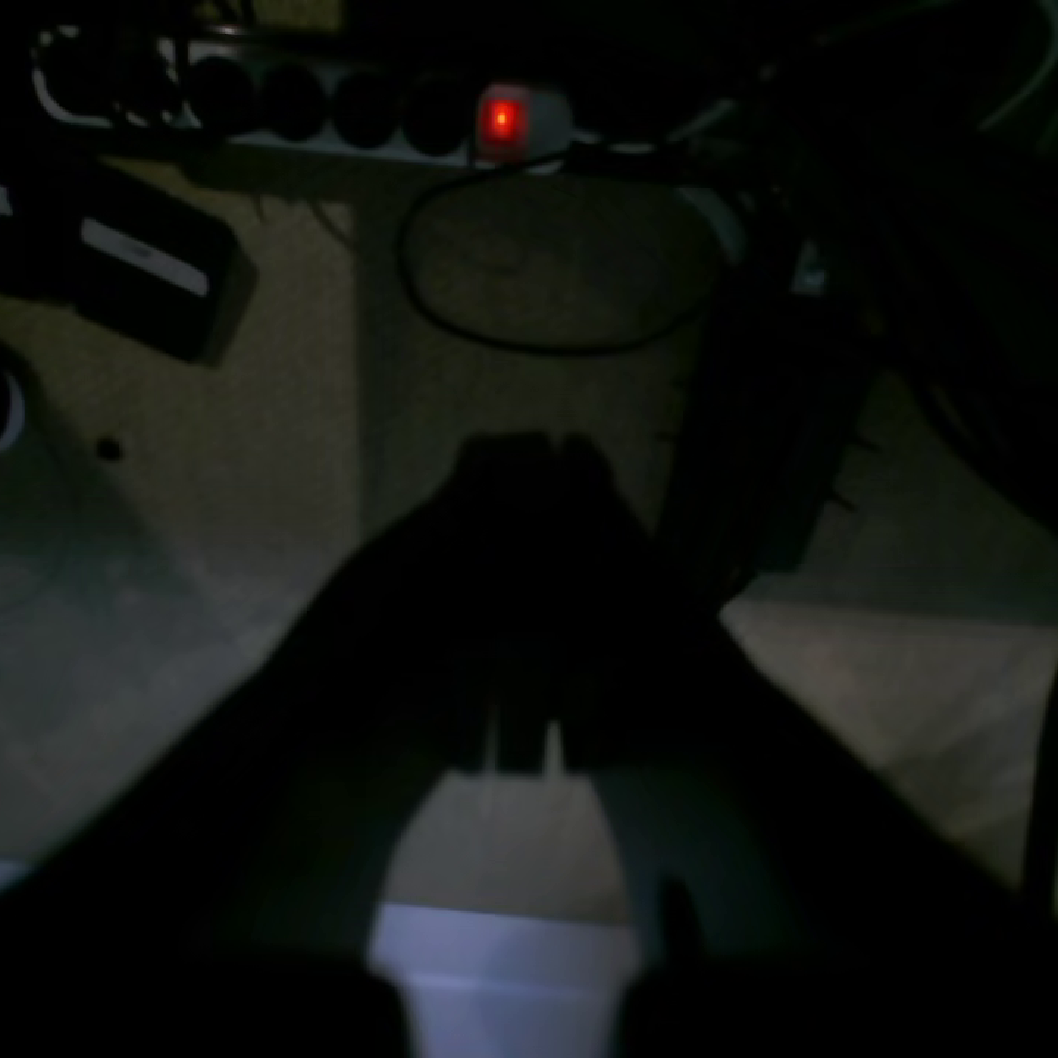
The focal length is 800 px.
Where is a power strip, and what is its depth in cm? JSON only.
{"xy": [319, 103], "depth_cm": 47.1}
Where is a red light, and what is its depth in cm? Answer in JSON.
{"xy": [503, 116], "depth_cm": 47.7}
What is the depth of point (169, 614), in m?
0.843
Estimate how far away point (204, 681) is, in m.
0.896
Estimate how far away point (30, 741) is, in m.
0.979
